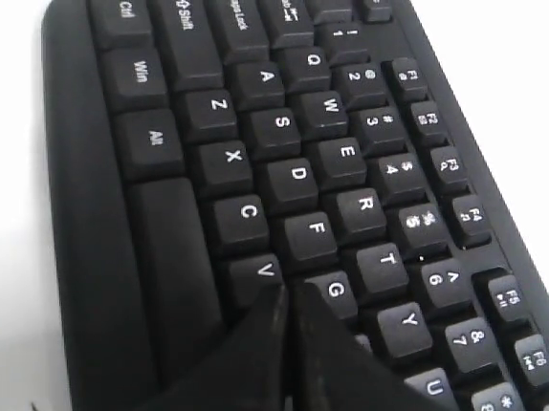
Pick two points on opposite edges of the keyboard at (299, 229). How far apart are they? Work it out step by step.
True size ≈ 14.7 cm
Endpoints: (54, 229), (516, 229)
Size in pixels = 516 − 54 = 462 px
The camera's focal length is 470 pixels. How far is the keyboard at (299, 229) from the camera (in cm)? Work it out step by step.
Depth = focal length × true size ÷ size in pixels = 470 × 14.7 ÷ 462 = 15.0 cm
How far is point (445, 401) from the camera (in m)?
0.13
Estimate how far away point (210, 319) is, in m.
0.12
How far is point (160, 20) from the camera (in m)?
0.16
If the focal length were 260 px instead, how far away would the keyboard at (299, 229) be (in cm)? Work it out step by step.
Depth = focal length × true size ÷ size in pixels = 260 × 14.7 ÷ 462 = 8.3 cm
